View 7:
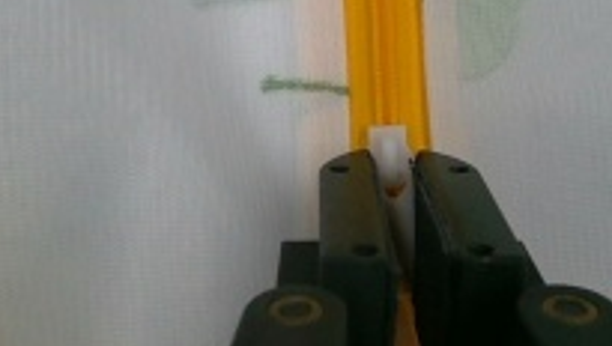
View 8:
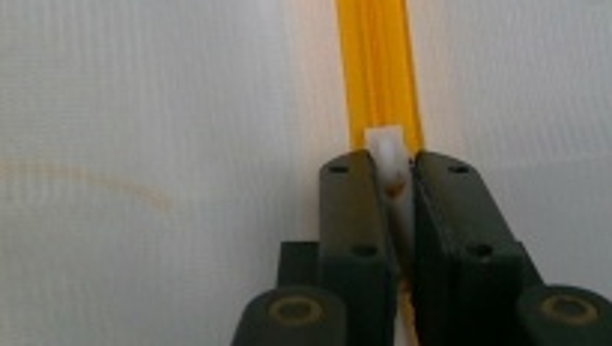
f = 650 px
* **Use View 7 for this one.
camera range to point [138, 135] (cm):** 11.7
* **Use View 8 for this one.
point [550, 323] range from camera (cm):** 6.5
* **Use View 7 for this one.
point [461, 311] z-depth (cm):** 7.2
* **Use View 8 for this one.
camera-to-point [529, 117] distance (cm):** 12.3
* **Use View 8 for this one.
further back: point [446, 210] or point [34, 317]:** point [34, 317]
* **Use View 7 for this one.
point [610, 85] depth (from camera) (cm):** 12.2
